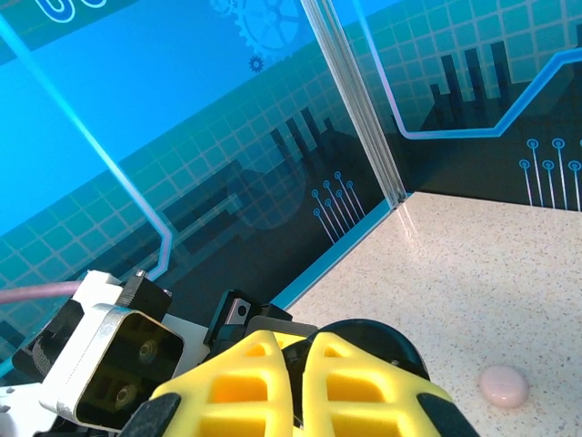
which one is more distant the point at (365,203) or the point at (25,245)
Reply in plain English. -> The point at (365,203) is further.
which one is more distant the point at (336,107) or the point at (476,295)
Reply in plain English. -> The point at (336,107) is further.
which one is more distant the point at (70,38) or the point at (42,396)
Reply in plain English. -> The point at (70,38) is further.
Let me know the depth of the point at (539,106). Reply in plain English. -> Depth: 533 mm.
